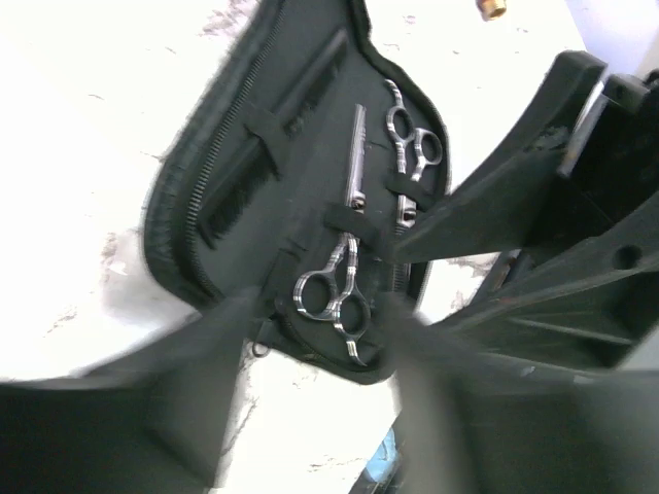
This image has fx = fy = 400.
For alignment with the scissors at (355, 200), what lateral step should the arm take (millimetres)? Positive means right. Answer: 21
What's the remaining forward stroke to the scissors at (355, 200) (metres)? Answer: 0.103
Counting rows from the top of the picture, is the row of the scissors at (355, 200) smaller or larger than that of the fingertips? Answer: smaller
